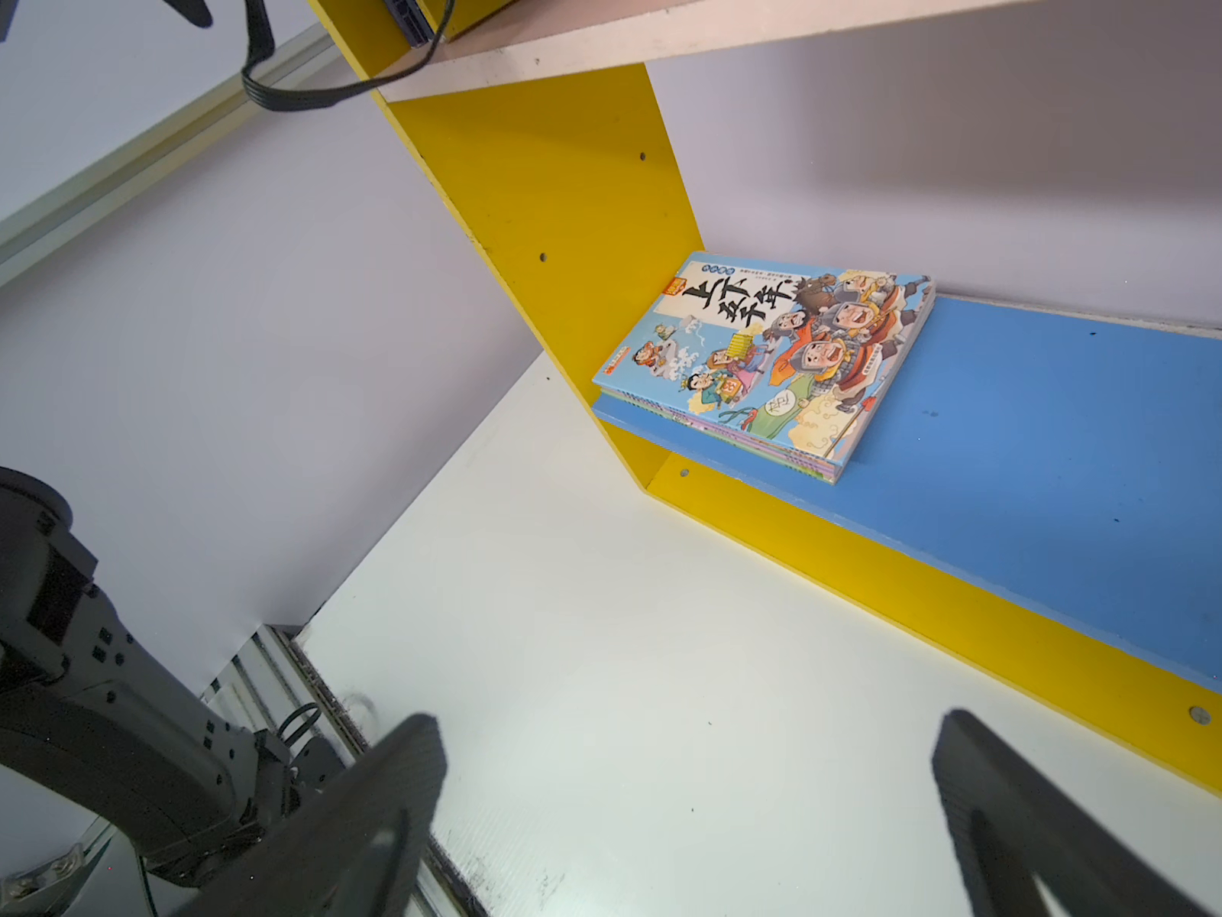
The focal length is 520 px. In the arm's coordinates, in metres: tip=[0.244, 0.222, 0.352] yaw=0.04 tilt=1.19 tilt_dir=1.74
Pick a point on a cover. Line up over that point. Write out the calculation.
Cover: pixel (765, 348)
Where the gripper would land: (842, 875)
Gap right in the picture ≈ 0.013 m (measured in the arm's xy plane; from this camera angle, the point appears left of the landing spot)
Gap up in the picture ≈ 0.301 m
Picture right, in the arm's axes = (cos(yaw), sin(yaw)) = (cos(0.04), sin(0.04)) = (0.999, 0.040)
Picture up, in the arm's axes = (-sin(yaw), cos(yaw)) = (-0.040, 0.999)
Move = gap right · picture right + gap up · picture up = 0.013 · (0.999, 0.040) + 0.301 · (-0.040, 0.999) = (0.001, 0.301) m
New position = tip + move = (0.244, 0.222) + (0.001, 0.301) = (0.245, 0.523) m
Distance to move = √(0.001² + 0.301²) = 0.301 m
Already lined up (within 0.02 m)? 0.301 ≥ 0.02, so no
